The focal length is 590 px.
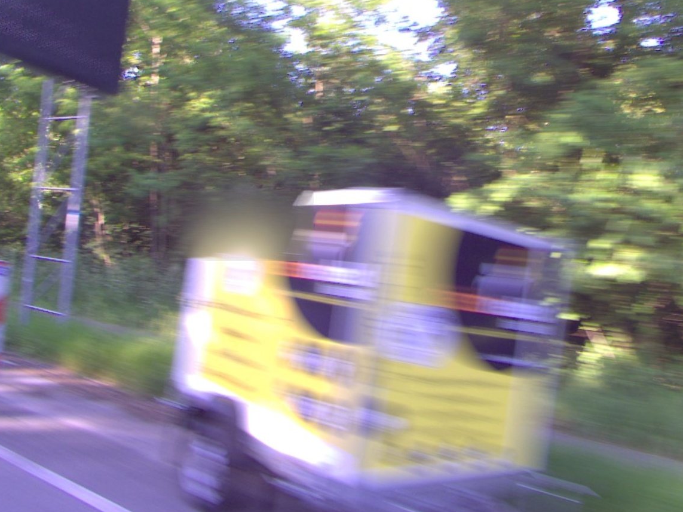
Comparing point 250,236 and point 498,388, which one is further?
point 250,236

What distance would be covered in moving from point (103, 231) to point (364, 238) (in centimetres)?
1820

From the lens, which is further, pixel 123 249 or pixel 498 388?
pixel 123 249

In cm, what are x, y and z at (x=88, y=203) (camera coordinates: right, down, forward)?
(-866, -169, 2137)

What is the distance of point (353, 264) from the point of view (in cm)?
305

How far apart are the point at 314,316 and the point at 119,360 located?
477 centimetres

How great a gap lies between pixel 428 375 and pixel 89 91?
7129 millimetres

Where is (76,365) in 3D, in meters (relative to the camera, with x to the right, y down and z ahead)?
(-3.23, 1.31, 7.50)

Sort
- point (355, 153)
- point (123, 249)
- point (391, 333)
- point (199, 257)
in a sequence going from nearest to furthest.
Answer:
point (391, 333)
point (199, 257)
point (355, 153)
point (123, 249)

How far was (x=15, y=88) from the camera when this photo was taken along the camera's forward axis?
16.0m

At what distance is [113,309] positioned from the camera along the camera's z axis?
46.8ft

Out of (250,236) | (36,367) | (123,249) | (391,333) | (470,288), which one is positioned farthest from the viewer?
(123,249)

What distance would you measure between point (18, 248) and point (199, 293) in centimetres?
2113

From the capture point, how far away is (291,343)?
3446mm

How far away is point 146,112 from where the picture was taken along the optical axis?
14.1 m

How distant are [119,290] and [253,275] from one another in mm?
11756

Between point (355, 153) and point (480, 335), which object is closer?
point (480, 335)

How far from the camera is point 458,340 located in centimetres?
323

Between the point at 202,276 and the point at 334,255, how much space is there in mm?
1857

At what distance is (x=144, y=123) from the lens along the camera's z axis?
45.7ft

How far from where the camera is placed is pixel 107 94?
27.8 feet

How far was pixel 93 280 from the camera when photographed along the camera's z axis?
16960 millimetres

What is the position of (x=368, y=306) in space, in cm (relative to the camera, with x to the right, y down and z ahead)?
(14, 24, 285)
